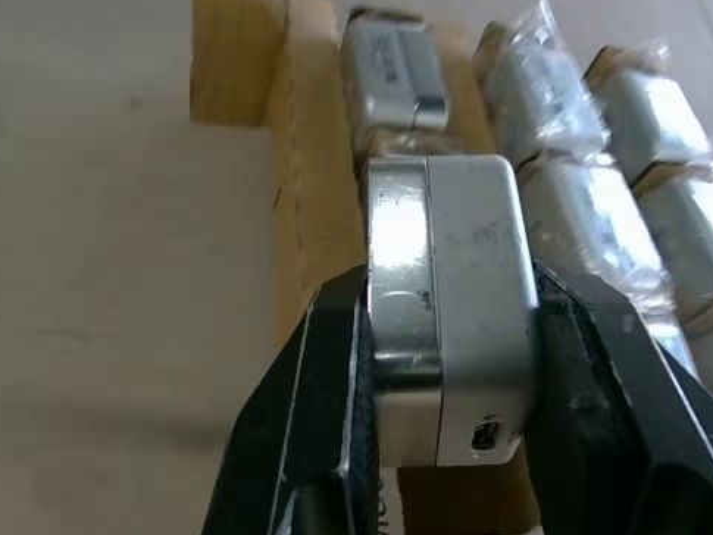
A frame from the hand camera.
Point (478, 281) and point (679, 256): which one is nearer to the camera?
Point (478, 281)
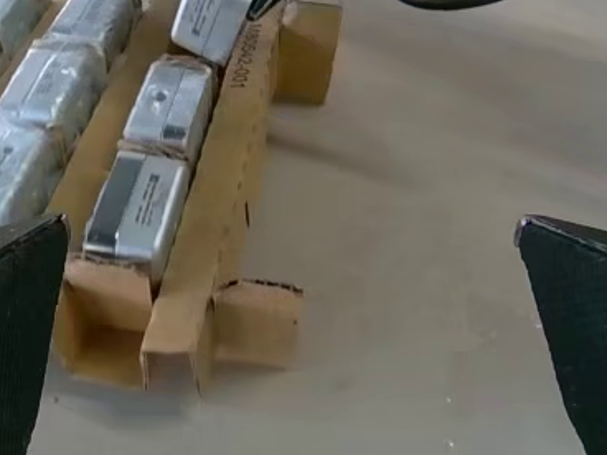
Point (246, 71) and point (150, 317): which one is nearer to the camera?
Point (150, 317)
